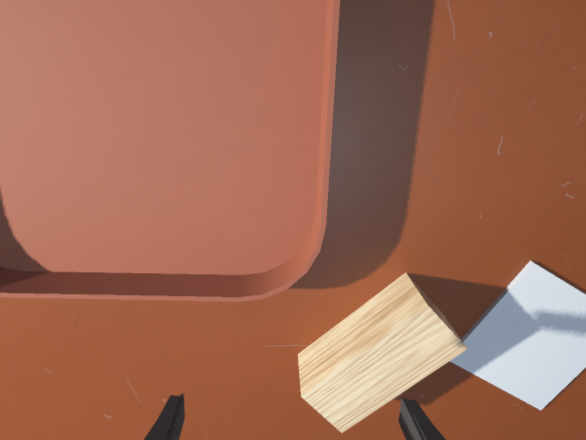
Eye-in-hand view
Projected onto the approach axis, the distance from the fingertips to the tile at (529,337) comes to 10.2cm.
The fingertips would draw level with the block at (376,354) after a forward move of 7.0cm.
The photo places point (585,132) at a depth of 20.3cm.
In this image, the depth of point (455,27) is roughly 18.8cm.
